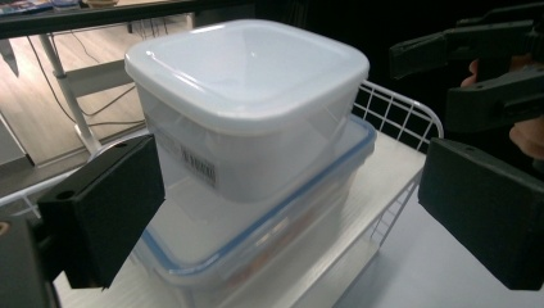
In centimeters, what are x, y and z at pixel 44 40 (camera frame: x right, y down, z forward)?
(-99.8, -49.9, 121.0)

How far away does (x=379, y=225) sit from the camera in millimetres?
490

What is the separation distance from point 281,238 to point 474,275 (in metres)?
0.41

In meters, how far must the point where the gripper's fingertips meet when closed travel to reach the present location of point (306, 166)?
0.08

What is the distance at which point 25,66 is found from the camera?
2.20m

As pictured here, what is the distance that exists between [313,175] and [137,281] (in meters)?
0.14

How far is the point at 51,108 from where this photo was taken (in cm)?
182.7

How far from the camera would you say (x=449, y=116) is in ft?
0.47

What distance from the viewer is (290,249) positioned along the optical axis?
21.7 cm

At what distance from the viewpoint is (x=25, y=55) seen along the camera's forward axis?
229.2 centimetres

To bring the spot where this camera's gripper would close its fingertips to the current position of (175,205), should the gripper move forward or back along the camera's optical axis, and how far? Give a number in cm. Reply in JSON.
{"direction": "forward", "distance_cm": 5.6}

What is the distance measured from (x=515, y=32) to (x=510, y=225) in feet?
0.59

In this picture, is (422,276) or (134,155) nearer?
(134,155)

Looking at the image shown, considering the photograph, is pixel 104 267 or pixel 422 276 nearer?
pixel 104 267

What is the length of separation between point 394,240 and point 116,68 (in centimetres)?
165.7

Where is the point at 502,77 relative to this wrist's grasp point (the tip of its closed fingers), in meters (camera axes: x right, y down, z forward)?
(0.103, -0.040, 0.024)

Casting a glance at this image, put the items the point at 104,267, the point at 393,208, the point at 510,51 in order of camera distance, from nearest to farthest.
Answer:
the point at 104,267, the point at 510,51, the point at 393,208

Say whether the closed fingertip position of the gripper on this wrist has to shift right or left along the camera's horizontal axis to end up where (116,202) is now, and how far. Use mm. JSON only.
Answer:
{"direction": "left", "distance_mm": 48}

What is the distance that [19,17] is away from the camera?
0.71 metres

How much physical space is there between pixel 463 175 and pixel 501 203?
0.01 meters

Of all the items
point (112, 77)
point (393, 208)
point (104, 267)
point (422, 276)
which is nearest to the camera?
point (104, 267)

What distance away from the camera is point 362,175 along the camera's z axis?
289mm

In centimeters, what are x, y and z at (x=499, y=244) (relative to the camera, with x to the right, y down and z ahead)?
(5.5, 2.2, 6.6)

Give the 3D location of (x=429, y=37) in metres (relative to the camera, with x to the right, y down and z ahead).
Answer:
(0.117, -0.087, 0.207)

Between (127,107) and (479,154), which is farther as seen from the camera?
(127,107)

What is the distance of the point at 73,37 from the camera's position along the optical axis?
2.48m

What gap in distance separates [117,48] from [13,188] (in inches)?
59.60
